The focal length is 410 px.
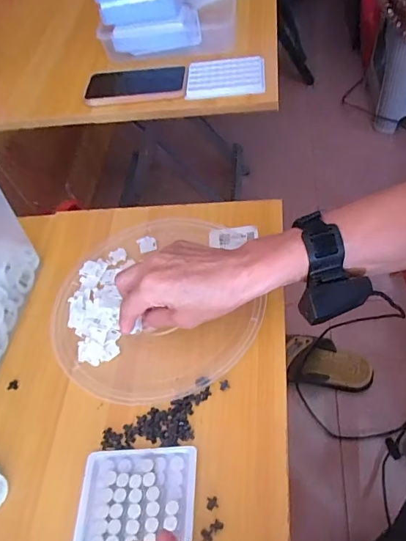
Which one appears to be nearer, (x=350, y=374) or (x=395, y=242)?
(x=395, y=242)

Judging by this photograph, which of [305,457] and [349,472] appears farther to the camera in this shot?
[305,457]

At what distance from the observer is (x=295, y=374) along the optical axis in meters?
0.81

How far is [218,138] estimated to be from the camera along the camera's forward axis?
1.14 metres

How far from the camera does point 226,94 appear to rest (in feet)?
2.15

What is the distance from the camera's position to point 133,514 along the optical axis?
0.33m

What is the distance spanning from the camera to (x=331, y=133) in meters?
1.19

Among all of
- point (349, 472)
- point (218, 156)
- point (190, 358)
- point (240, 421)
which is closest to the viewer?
point (240, 421)

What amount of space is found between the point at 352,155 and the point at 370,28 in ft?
1.41

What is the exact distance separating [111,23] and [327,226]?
1.818ft

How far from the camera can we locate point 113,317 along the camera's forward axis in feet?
1.48

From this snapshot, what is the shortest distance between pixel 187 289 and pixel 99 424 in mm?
154

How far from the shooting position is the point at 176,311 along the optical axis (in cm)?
38.9

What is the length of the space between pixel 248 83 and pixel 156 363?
1.511ft

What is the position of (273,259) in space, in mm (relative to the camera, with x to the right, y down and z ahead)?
(69, -8, 376)

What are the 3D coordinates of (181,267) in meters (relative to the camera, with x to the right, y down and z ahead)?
(-0.014, 0.000, 0.383)

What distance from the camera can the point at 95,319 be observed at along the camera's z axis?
1.491 ft

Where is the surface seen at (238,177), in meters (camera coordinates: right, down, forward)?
(0.117, -0.254, 1.192)

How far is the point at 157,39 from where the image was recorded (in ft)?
2.31

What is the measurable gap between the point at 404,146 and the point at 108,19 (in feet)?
2.83

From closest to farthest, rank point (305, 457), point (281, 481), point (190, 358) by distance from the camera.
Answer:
1. point (281, 481)
2. point (190, 358)
3. point (305, 457)

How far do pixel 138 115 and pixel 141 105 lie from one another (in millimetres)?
16

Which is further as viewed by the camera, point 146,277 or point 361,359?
point 361,359
